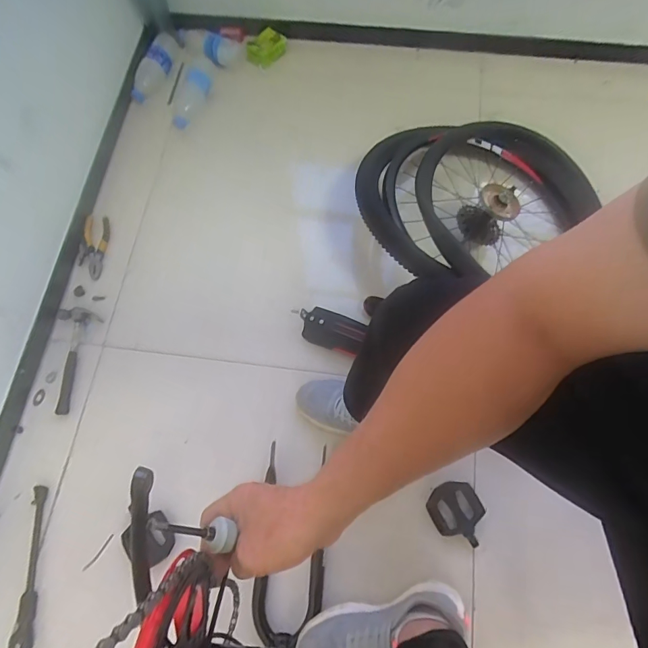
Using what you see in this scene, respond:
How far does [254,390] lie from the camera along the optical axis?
88.1cm

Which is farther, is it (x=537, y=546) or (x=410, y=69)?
(x=410, y=69)

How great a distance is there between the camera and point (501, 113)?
1058mm

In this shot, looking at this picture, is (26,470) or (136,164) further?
(136,164)

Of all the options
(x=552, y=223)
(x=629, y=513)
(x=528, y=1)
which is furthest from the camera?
(x=552, y=223)

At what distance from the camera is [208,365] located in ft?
2.938

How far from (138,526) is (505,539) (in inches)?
29.07

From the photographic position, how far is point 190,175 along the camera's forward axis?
1.099m

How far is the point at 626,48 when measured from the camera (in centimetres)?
82.3

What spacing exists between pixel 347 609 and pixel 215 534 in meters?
0.483

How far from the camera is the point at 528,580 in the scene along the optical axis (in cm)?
79.3

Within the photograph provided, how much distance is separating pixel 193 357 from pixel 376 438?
65.1 centimetres

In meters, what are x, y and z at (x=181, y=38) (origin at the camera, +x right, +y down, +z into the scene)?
(-0.355, -0.712, 1.069)

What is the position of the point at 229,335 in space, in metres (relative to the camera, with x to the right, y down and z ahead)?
(-0.200, 0.025, 0.905)

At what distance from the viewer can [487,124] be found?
2.955 ft

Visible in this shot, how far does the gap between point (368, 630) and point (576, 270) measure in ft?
2.149

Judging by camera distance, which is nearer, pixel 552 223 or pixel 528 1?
pixel 528 1

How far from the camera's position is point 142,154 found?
40.51 inches

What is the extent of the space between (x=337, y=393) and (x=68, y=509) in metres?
0.543

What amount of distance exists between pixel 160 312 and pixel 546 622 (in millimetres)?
947

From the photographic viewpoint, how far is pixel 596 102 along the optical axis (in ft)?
2.914

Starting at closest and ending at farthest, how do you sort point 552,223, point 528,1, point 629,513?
point 629,513, point 528,1, point 552,223

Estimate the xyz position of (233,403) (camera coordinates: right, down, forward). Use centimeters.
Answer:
(-18.5, 16.3, 87.4)
